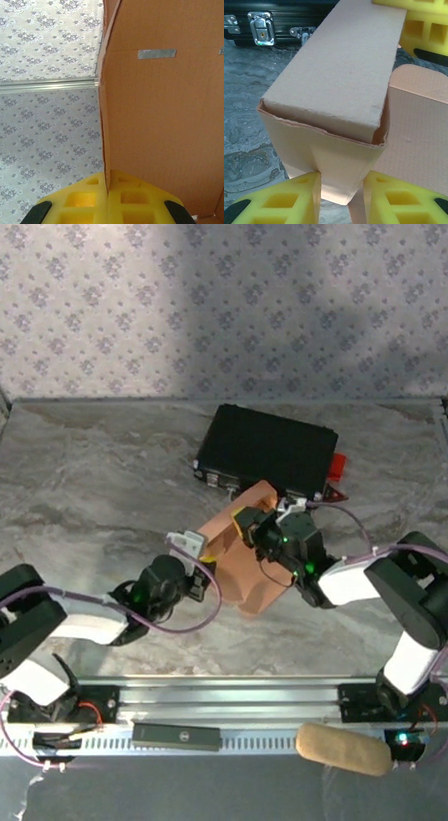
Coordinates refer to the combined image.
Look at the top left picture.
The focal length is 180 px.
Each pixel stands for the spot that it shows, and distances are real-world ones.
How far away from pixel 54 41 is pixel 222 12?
1.880ft

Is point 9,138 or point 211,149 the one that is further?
point 9,138

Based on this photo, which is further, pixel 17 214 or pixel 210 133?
pixel 17 214

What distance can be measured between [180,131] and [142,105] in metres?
0.033

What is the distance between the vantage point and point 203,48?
0.097 metres

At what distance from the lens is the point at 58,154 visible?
2.271 feet

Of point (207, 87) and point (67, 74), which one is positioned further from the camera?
point (67, 74)

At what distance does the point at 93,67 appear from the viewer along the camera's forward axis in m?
0.753

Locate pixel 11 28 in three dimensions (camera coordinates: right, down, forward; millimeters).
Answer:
(-285, -238, 506)

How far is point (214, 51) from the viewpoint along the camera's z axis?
3.90 inches

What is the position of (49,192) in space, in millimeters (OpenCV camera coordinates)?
(-223, 287, 634)

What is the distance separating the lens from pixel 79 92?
0.810m

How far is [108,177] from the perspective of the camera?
0.256ft

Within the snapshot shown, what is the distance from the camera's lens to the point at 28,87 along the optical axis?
0.755 m

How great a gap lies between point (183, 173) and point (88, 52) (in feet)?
1.976

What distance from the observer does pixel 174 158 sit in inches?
4.99

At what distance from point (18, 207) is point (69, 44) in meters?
0.577

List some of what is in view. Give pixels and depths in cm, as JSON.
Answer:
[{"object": "upright box panel", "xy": [175, 116], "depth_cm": 11.2}]
